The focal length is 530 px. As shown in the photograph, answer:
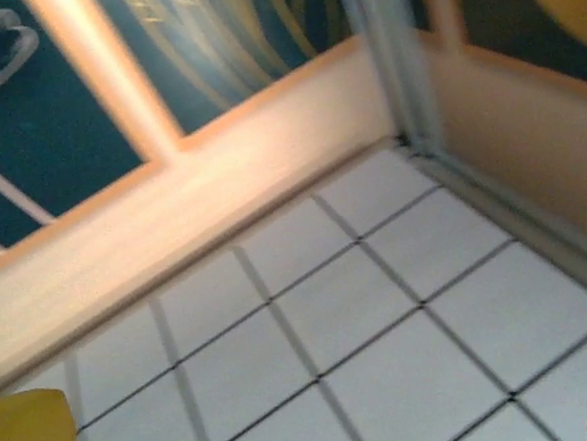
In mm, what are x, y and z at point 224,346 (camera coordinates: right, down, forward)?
(-61, 112, 467)

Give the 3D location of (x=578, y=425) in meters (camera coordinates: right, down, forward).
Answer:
(0.174, 0.125, 0.309)

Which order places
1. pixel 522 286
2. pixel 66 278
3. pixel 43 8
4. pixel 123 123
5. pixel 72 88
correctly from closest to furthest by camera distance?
pixel 522 286, pixel 43 8, pixel 72 88, pixel 123 123, pixel 66 278

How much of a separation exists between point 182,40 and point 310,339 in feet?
0.95

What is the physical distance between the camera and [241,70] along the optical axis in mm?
514

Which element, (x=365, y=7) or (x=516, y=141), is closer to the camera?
(x=516, y=141)

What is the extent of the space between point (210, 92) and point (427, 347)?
0.31m

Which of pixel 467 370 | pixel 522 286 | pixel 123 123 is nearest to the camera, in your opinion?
pixel 467 370

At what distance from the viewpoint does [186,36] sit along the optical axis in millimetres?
477

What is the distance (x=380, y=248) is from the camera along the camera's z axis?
47.5 cm

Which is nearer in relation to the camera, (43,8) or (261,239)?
(43,8)

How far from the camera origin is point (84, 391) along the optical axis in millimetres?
494

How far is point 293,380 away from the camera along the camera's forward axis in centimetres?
41.2

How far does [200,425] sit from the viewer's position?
1.367 ft

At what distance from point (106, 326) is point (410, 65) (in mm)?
417

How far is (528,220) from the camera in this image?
1.444 feet

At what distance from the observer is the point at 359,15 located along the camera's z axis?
0.52 meters

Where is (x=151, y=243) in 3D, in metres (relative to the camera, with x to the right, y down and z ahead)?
(-0.149, 0.024, 0.558)

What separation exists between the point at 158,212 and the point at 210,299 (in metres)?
0.11

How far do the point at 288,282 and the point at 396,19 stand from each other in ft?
0.92

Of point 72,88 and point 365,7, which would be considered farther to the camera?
point 365,7

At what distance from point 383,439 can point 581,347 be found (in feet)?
0.48

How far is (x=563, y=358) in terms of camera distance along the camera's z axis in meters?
0.34
